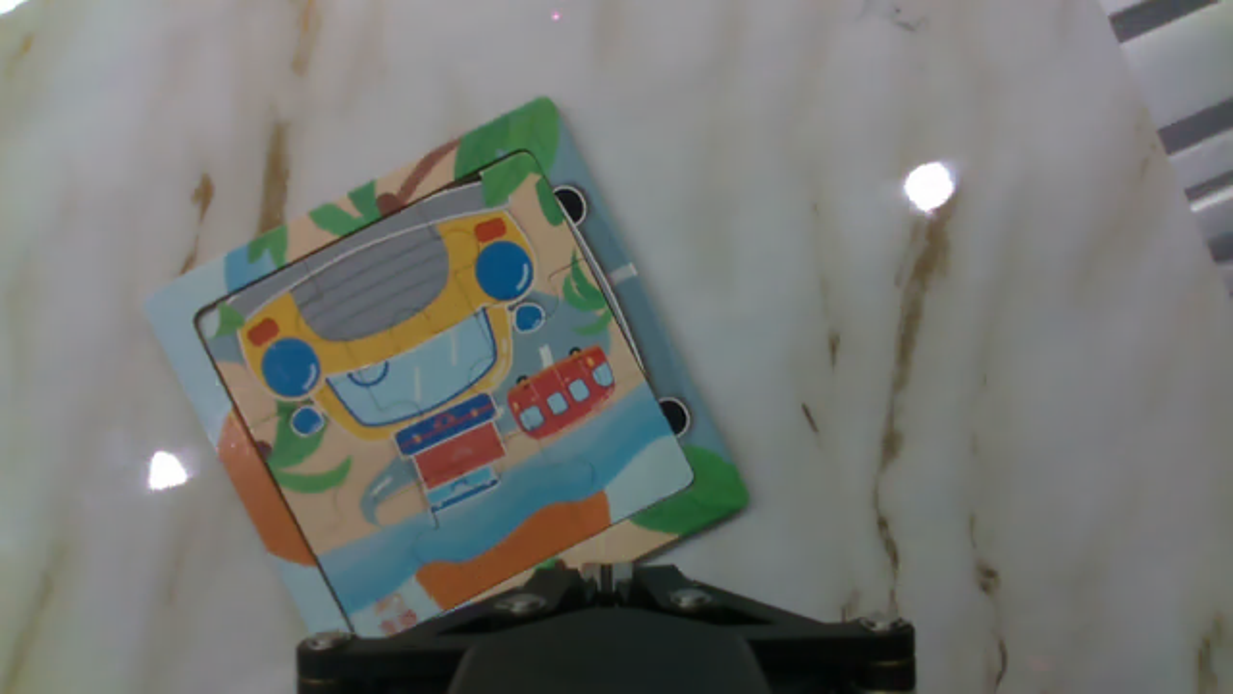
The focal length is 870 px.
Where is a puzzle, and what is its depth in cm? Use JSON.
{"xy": [426, 359], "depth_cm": 27.8}
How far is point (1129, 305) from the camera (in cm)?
27.9
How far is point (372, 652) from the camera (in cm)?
11.0
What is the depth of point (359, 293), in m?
0.277
